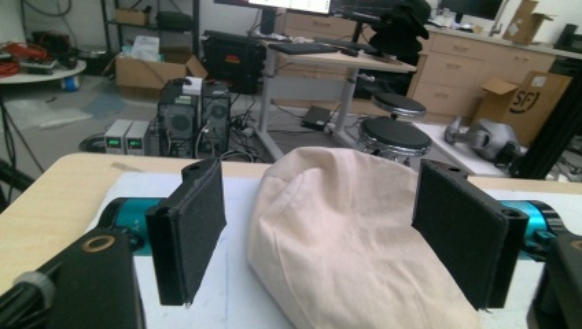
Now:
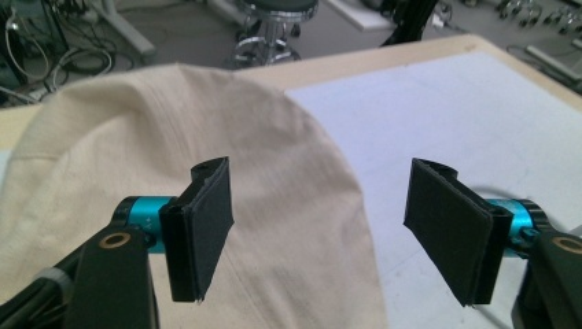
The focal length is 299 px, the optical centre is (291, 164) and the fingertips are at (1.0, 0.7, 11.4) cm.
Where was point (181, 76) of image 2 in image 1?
[353, 155]
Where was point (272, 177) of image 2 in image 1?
[403, 217]
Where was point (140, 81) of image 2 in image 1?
[335, 152]
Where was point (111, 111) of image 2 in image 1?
[312, 165]
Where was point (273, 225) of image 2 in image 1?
[401, 246]
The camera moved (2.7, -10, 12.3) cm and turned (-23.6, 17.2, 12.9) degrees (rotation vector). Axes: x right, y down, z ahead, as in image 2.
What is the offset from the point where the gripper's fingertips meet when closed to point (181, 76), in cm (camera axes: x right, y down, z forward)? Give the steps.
In image 1: (353, 155)
Lens distortion: small
Corrected for the turn = (353, 155) rotated by (23.6, -17.2, -12.9) degrees = (245, 19)
Parallax in x = 245 - 181 = 64 px
Pixels from centre = 245 - 291 = -46 px
Depth = (focal length * move right - pixels from centre * move ahead) / parallax = (299 * 2.7 - (-46) * 12.3) / 64 = (807.3 - (-565.8)) / 64 = 1373.1 / 64 = 21.5 cm
Right of the camera = (x - centre x) * depth / focal length = (181 - 291) * 21.5 / 299 = -7.9 cm
Down from the camera = (y - centre y) * depth / focal length = (76 - 164) * 21.5 / 299 = -6.3 cm
From the fingertips = (right, down, depth) - fingertips = (-7.9, -6.3, 21.5) - (1.0, 0.7, 11.4) = (-8.9, -7.0, 10.1) cm
Between the fingers? no
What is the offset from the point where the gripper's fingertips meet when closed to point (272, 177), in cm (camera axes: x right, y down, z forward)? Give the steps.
In image 1: (403, 217)
Lens distortion: small
Corrected for the turn = (403, 217) rotated by (23.6, -17.2, -12.9) degrees = (304, 77)
Parallax in y = 77 - 177 = -100 px
Pixels from centre = 77 - 164 = -87 px
Depth = (focal length * move down - pixels from centre * move ahead) / parallax = (299 * (-10) - (-87) * 12.3) / (-100) = (-2990 - (-1070.1)) / (-100) = -1919.9 / (-100) = 19.2 cm
Right of the camera = (x - centre x) * depth / focal length = (272 - 291) * 19.2 / 299 = -1.2 cm
Down from the camera = (y - centre y) * depth / focal length = (177 - 164) * 19.2 / 299 = 0.8 cm
From the fingertips = (right, down, depth) - fingertips = (-1.2, 0.8, 19.2) - (1.0, 0.7, 11.4) = (-2.2, 0.1, 7.8) cm
Between the fingers? no
